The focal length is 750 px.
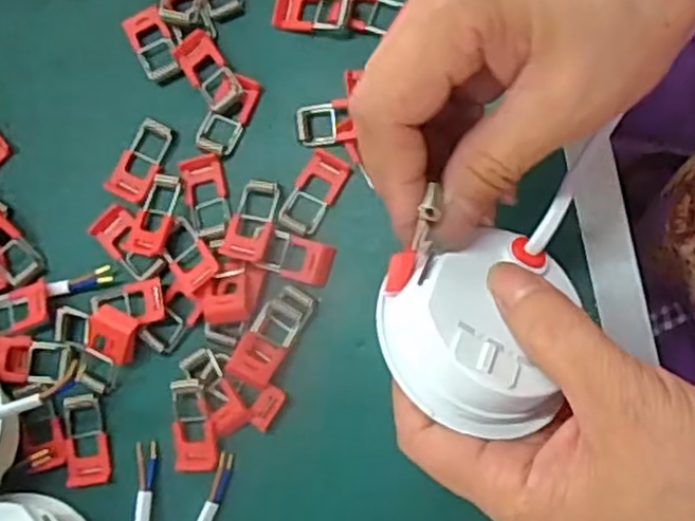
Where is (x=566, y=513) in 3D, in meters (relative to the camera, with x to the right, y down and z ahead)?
(0.062, 0.072, 0.209)

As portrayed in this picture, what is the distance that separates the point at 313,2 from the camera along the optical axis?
1.125 ft

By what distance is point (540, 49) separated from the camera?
0.665 feet

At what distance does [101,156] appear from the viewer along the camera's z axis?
0.355 meters

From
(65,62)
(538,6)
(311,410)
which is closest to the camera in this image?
(538,6)

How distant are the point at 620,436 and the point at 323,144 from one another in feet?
0.614

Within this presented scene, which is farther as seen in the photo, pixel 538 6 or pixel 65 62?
pixel 65 62

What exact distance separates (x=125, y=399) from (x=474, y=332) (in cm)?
17.5

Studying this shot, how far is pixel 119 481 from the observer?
335mm

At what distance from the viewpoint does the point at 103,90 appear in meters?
0.358

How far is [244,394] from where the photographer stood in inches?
12.82

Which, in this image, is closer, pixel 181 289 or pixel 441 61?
pixel 441 61

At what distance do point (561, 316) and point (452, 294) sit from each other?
0.114 ft

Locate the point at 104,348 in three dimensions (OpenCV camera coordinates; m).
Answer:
(-0.101, 0.037, 0.336)

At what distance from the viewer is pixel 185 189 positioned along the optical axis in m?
0.344

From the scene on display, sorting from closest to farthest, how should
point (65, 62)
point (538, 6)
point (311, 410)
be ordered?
point (538, 6)
point (311, 410)
point (65, 62)

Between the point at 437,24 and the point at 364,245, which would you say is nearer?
the point at 437,24

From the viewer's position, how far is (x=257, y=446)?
0.323 metres

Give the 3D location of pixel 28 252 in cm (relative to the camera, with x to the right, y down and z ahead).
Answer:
(-13.8, -0.4, 35.1)

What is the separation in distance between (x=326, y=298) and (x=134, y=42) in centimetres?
14.7

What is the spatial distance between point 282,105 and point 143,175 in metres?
0.069

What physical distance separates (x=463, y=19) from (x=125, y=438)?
0.232 m

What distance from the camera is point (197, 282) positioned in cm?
32.7
